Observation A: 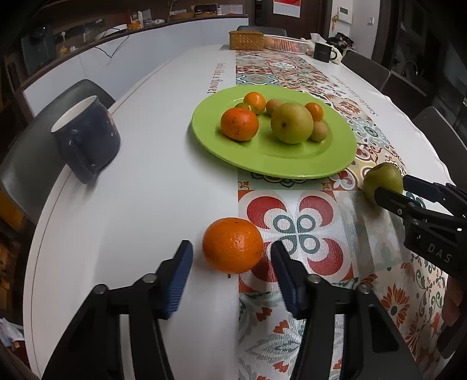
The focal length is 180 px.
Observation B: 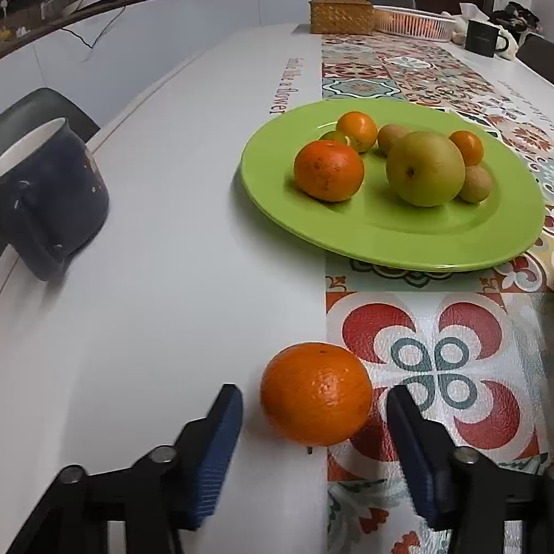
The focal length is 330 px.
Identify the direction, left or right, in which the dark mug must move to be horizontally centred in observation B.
right
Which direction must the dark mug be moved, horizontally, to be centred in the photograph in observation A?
right
